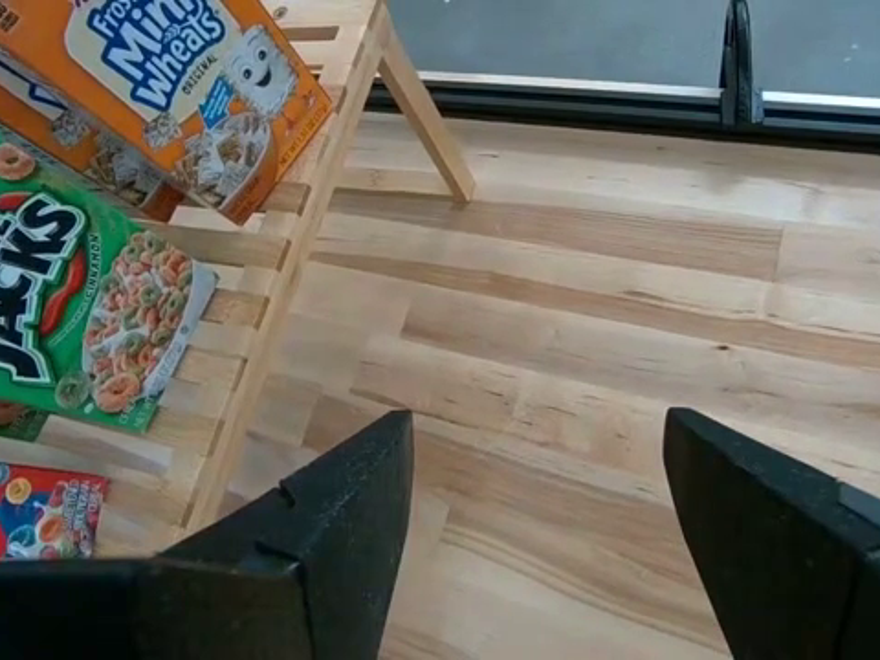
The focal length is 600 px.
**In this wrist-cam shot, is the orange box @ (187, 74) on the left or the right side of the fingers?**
Left.

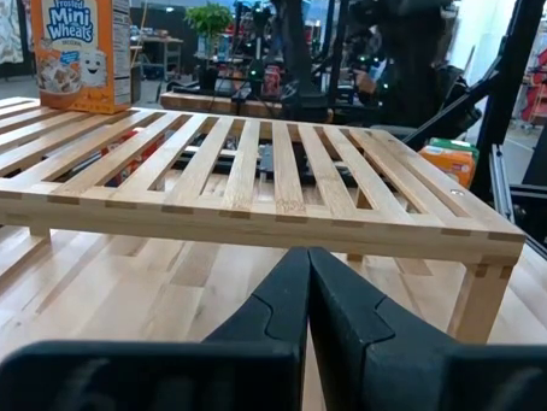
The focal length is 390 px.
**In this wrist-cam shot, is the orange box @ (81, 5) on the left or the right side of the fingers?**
Left.

